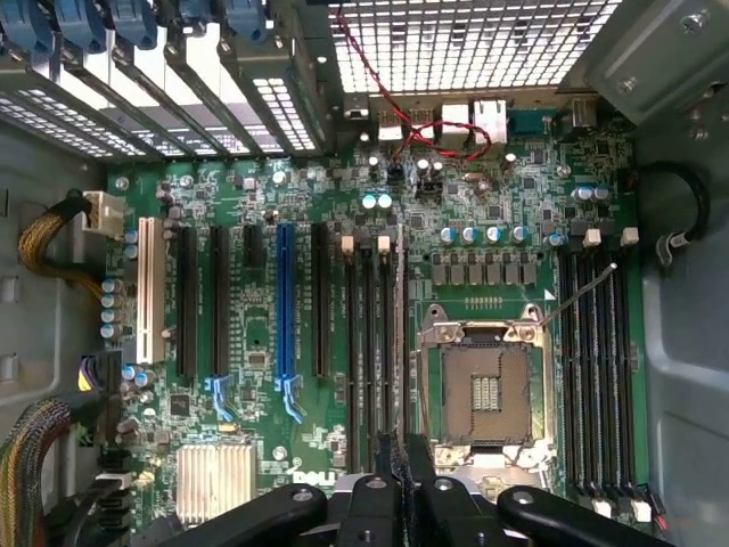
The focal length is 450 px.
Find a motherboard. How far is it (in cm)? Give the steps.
Location: (302, 308)
Edge pixels: (106, 338), (641, 322)
Span in the image = √((641 − 106)² + (338 − 322)²) = 535 px
Physical span ≈ 31.8 cm
Depth = focal length × physical span / span in the image = 450 × 31.8 / 535 = 26.7 cm
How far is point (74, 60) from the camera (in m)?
0.171
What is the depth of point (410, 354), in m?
0.264
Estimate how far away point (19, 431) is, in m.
0.192
